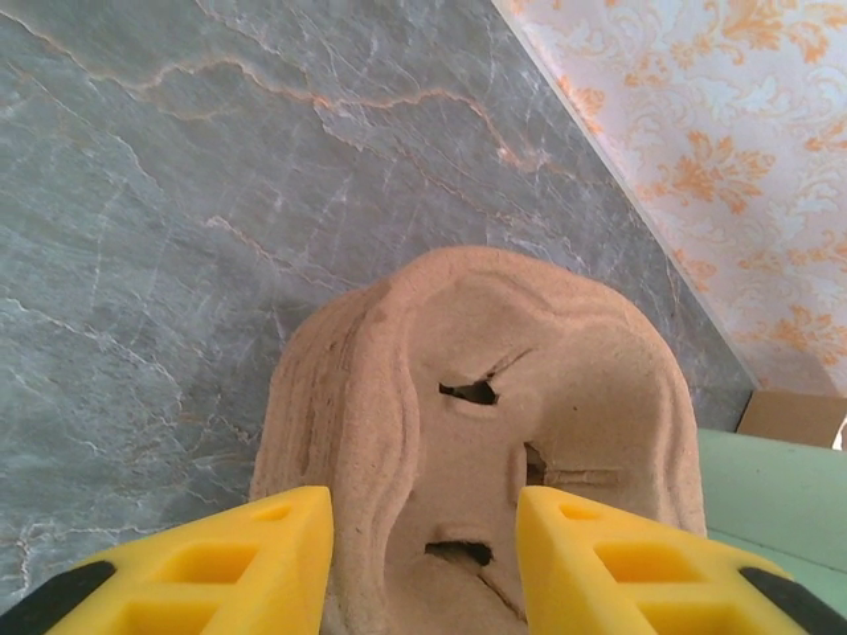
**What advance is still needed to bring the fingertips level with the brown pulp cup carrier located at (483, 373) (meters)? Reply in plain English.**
The axial distance from the jaws to the brown pulp cup carrier located at (483, 373) is 0.07 m.

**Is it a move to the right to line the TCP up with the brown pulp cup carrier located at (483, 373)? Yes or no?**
Yes.

